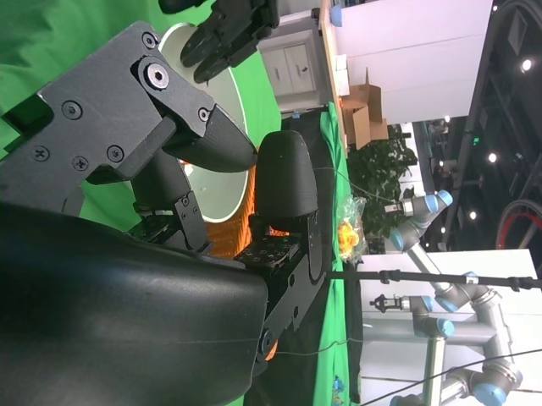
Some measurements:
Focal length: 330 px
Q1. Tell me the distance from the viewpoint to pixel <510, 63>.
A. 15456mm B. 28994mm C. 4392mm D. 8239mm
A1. C

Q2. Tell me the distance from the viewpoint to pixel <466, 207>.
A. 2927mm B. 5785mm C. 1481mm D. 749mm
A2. B

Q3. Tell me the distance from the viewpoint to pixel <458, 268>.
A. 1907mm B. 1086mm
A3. A

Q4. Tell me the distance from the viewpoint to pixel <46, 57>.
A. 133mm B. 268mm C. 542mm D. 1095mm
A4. B

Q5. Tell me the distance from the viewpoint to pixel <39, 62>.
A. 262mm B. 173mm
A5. A

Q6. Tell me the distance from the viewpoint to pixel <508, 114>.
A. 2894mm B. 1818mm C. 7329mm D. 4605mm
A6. D

